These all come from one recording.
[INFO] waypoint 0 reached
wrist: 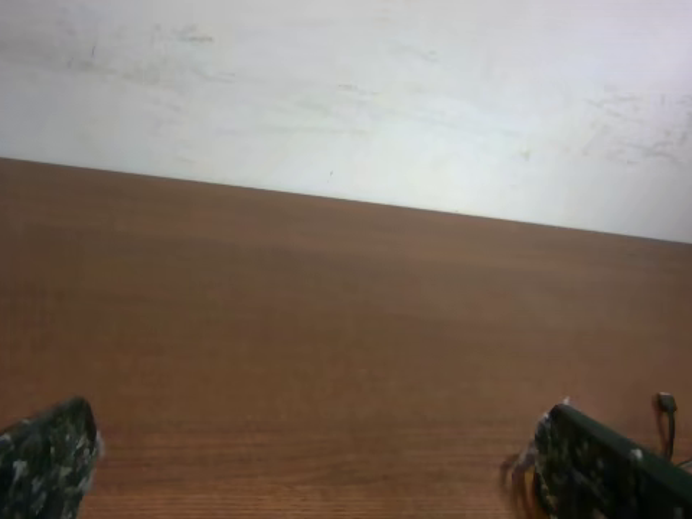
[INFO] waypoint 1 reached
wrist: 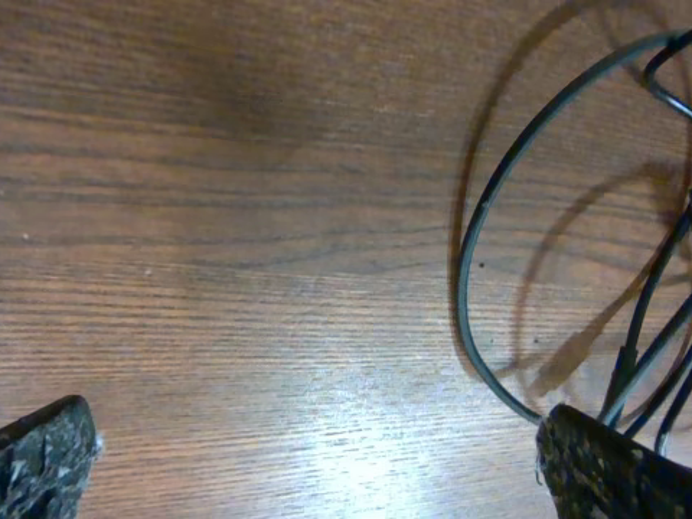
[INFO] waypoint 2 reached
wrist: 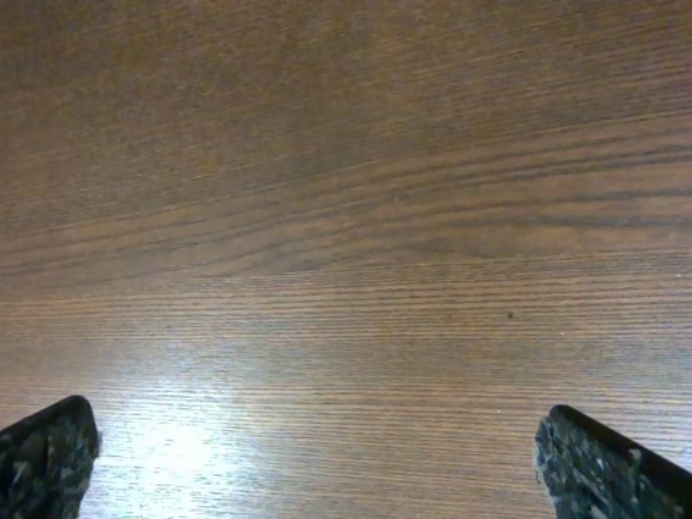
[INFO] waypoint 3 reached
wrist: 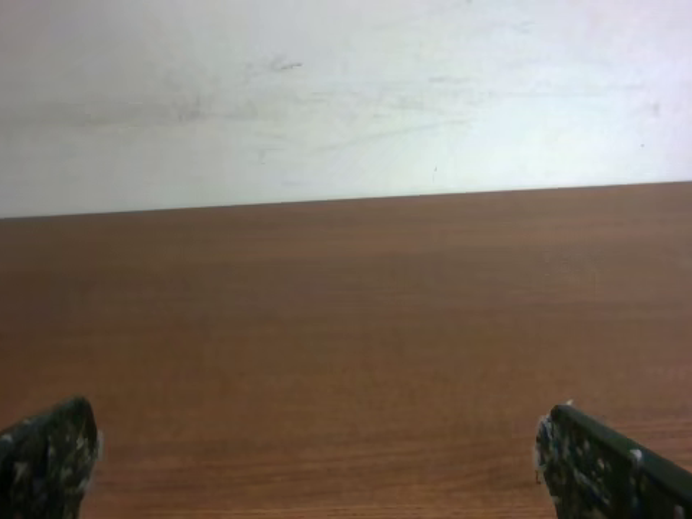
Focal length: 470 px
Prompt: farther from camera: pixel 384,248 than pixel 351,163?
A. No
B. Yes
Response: A.

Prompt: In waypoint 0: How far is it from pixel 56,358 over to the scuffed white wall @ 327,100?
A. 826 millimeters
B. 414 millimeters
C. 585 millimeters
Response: B.

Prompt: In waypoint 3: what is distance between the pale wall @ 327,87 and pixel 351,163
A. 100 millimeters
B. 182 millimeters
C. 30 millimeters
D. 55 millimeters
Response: A.

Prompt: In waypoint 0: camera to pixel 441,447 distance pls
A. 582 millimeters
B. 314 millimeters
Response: B.

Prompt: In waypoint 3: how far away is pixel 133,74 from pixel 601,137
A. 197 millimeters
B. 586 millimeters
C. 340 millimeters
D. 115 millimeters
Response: B.

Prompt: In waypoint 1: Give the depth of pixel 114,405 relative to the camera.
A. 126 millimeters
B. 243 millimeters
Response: A.

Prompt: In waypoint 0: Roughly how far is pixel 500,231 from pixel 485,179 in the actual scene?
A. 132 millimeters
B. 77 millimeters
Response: B.

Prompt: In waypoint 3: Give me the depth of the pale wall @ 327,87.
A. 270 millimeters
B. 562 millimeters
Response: B.

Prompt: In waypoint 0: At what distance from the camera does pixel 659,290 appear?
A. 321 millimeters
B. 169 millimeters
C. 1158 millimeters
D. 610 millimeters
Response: D.

